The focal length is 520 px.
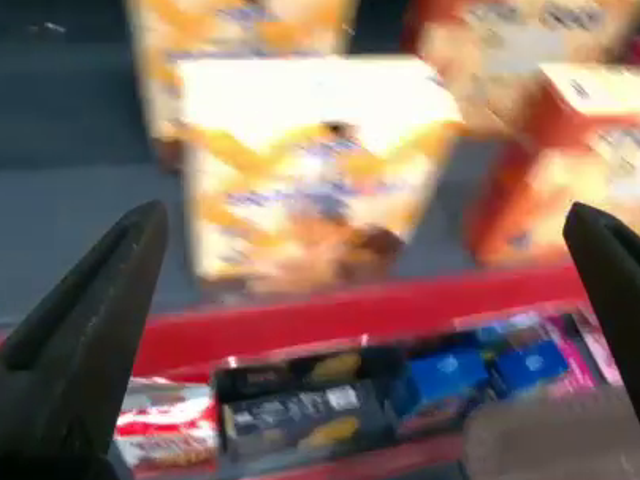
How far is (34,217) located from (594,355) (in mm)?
796

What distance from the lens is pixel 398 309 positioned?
0.349m

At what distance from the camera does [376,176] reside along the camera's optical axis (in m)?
0.252

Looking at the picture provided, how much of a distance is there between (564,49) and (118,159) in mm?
357

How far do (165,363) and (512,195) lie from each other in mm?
236

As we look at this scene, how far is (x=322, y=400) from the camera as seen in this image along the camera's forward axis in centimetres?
61.3

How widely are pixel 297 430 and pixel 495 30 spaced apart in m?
0.476

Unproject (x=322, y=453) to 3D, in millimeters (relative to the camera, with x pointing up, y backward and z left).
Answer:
(-277, -673, -4)

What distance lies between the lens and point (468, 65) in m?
0.392

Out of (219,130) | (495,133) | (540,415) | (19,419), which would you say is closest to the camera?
(19,419)

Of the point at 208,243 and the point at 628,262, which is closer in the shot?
the point at 628,262

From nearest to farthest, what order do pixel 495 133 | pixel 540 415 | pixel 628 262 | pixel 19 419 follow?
pixel 19 419
pixel 628 262
pixel 540 415
pixel 495 133

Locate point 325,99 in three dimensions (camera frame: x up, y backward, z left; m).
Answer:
(0.062, -0.224, -0.003)

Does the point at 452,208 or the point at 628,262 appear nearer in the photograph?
the point at 628,262

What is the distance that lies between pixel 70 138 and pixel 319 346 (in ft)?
0.787

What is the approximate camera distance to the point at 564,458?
359 millimetres

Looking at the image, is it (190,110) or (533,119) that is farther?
(533,119)

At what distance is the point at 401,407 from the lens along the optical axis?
66.3 cm

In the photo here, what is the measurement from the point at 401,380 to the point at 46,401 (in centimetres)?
61.8

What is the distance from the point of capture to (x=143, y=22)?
11.05 inches

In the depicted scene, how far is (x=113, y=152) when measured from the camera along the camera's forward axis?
1.259 feet

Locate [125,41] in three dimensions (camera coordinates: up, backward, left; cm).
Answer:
(18.0, -46.9, 17.6)

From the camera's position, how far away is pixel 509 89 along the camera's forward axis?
1.389 ft
